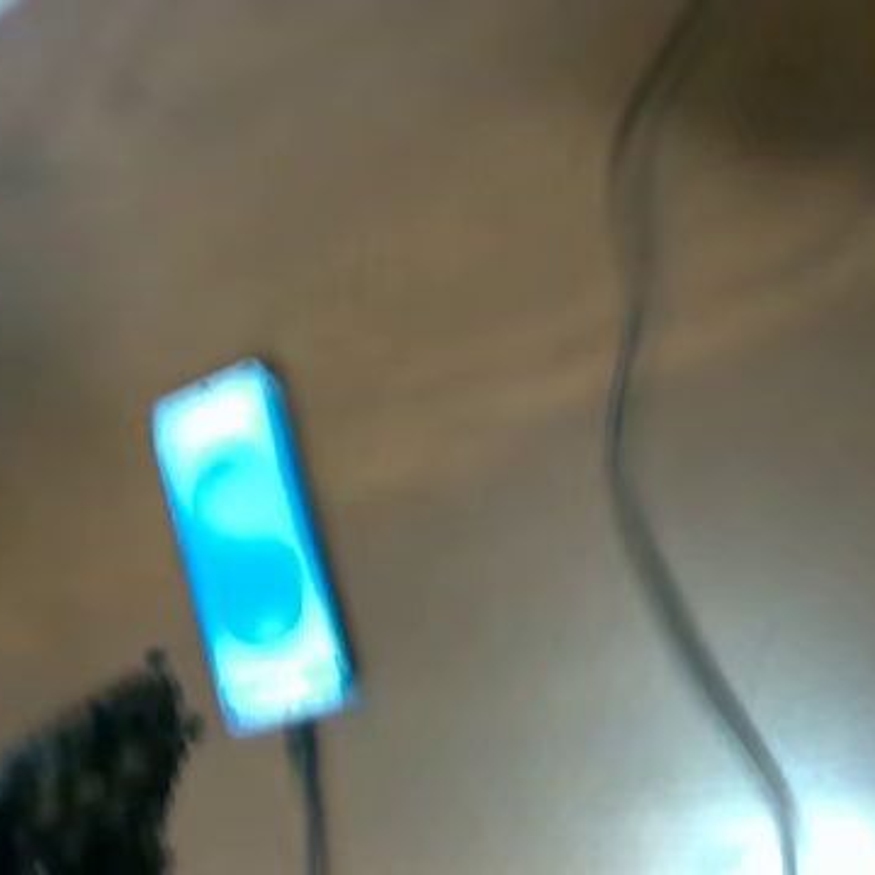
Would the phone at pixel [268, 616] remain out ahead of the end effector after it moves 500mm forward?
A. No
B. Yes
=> A
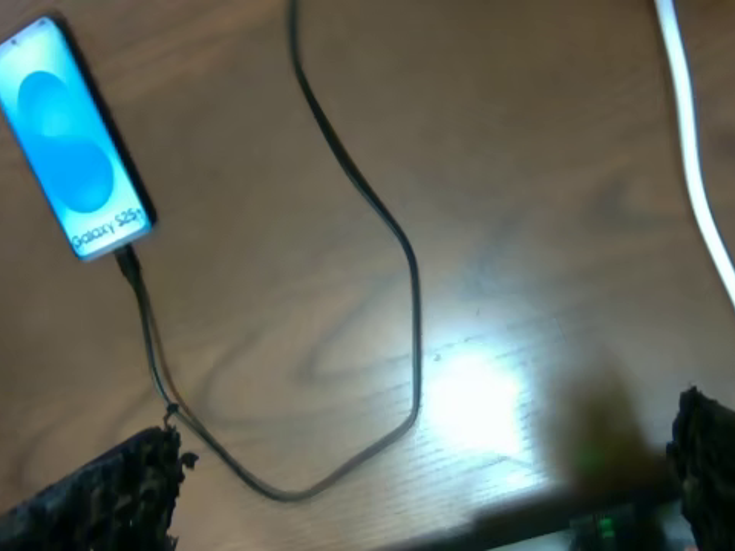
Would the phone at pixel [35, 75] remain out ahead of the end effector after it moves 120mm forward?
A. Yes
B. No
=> A
